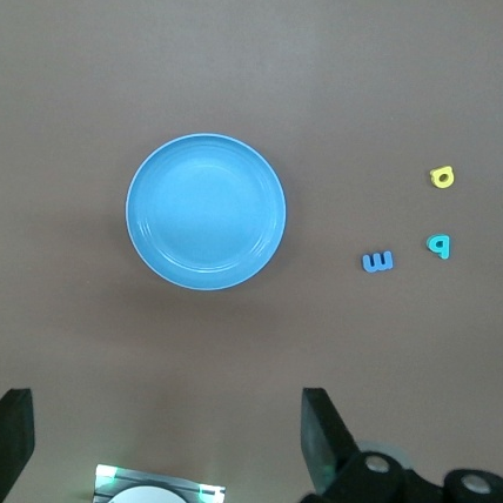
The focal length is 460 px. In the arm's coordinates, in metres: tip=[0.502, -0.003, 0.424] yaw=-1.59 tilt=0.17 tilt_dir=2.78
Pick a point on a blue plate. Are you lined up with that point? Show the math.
Blue plate: at (206, 202)
Where the gripper would land: (208, 192)
Gap right in the image ~ -0.003 m
Gap up in the image ~ -0.013 m
Image right, in the arm's axes = (cos(yaw), sin(yaw)) = (cos(-1.59), sin(-1.59)) = (-0.019, -1.000)
Image up, in the arm's axes = (-sin(yaw), cos(yaw)) = (1.000, -0.019)
Move = gap right * image right + gap up * image up = -0.003 * (-0.019, -1.000) + (-0.013) * (1.000, -0.019) = (-0.013, 0.003) m
Goal = tip + move = (0.502, -0.003) + (-0.013, 0.003) = (0.489, 0.000) m
Distance to move = sqrt((-0.013)**2 + 0.003**2) = 0.013 m
Lined up (within 0.02 m)? 0.013 < 0.02, so yes
